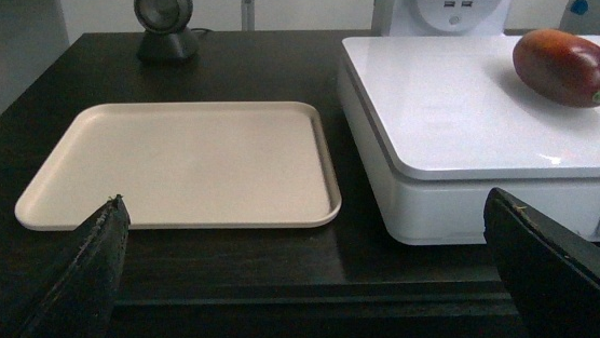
Prompt: How far do the arm's fingertips sit from the mango at (557, 65)? (Unit: cm)
Response: 37.8 centimeters.

